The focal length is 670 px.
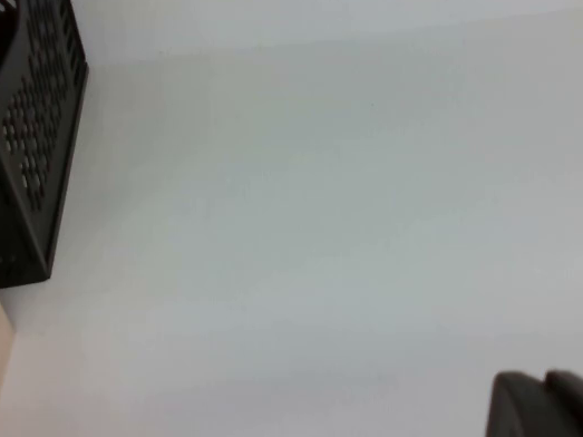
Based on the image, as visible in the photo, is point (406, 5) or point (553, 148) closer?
point (553, 148)

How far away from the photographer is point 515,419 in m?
0.101

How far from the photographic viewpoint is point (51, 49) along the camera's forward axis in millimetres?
452

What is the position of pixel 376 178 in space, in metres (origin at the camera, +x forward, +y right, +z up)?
(0.425, 0.053, 0.025)

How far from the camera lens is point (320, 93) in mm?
511

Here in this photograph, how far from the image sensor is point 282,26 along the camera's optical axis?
1.876ft

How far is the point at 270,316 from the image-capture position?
13.38 inches

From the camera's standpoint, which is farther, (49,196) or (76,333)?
(49,196)

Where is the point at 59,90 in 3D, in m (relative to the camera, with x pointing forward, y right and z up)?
(0.458, -0.157, 0.086)

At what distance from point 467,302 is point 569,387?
0.782 feet

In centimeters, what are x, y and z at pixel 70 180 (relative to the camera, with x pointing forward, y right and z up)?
(44.2, -14.5, 2.5)

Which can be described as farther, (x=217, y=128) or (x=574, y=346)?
(x=217, y=128)

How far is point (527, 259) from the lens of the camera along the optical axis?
14.30 inches

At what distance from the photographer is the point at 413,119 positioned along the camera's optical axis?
0.475 m

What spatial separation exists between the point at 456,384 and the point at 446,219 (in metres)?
0.116

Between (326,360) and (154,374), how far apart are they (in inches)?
3.19

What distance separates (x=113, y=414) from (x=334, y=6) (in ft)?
1.291

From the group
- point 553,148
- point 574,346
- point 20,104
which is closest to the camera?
point 574,346

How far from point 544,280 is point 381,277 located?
0.082 meters

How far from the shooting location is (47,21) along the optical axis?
0.452m

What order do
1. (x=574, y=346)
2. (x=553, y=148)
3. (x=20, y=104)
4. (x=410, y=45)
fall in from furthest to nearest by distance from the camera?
1. (x=410, y=45)
2. (x=553, y=148)
3. (x=20, y=104)
4. (x=574, y=346)

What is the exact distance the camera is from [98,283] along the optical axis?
0.364 meters

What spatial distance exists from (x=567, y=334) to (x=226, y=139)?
9.93 inches
